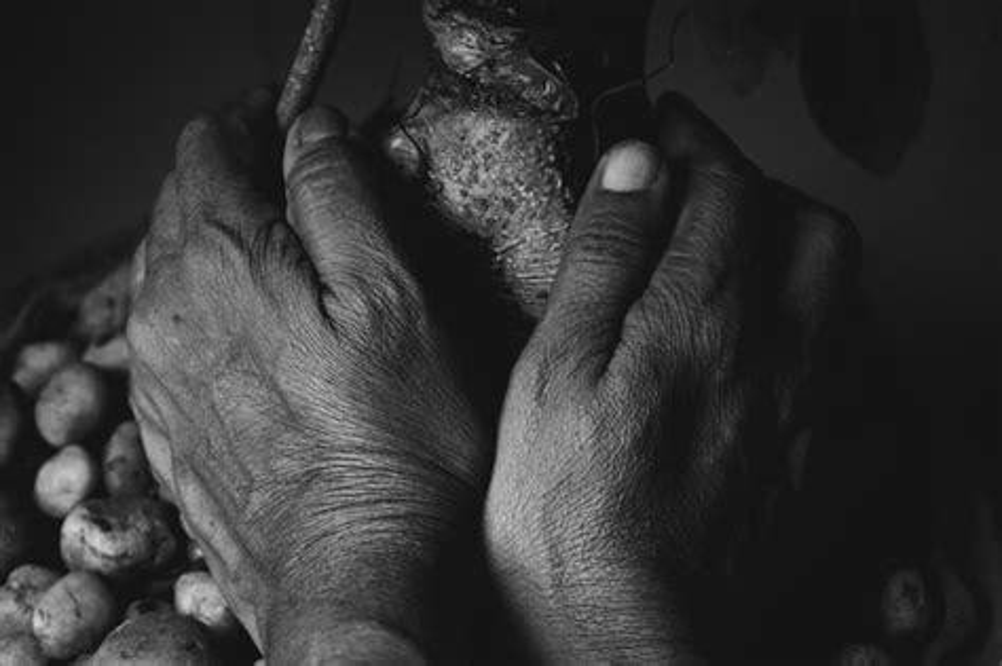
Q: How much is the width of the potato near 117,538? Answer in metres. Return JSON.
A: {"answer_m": 0.030}
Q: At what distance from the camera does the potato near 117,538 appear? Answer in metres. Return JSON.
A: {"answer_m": 0.714}
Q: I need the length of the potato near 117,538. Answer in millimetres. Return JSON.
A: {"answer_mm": 43}
